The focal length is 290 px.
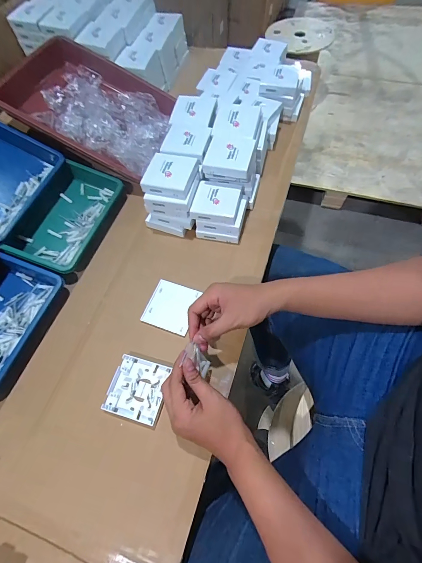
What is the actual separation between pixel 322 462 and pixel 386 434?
0.09 m

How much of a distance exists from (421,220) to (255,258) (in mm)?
1362

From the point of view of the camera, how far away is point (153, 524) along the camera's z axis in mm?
385

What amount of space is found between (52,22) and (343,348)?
3.027 feet

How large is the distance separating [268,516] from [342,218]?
57.96 inches

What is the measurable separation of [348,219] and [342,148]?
405 millimetres

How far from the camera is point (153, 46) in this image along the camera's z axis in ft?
2.33

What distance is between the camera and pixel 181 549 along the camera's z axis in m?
0.37

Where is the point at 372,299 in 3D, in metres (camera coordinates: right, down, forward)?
(0.218, 0.025, 0.389)

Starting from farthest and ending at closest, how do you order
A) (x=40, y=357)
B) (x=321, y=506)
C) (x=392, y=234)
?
(x=392, y=234) → (x=40, y=357) → (x=321, y=506)

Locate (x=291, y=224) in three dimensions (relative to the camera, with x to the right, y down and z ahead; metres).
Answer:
(0.415, -0.295, 1.493)

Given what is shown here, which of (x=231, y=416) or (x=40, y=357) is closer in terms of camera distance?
(x=231, y=416)

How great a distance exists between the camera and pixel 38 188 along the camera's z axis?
0.59 metres

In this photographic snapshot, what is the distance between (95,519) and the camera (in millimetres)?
391

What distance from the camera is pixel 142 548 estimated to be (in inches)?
14.63

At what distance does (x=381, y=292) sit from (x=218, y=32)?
1792 millimetres

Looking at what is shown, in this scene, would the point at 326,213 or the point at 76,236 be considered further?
the point at 326,213

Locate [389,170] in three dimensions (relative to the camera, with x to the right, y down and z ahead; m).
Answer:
(0.927, -0.575, 1.503)

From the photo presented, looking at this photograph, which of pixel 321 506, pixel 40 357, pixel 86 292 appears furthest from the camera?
pixel 86 292

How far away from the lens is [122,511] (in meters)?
0.40

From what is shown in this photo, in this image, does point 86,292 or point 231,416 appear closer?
point 231,416

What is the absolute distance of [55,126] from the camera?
62.5 centimetres

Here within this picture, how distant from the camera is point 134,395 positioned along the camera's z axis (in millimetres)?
452
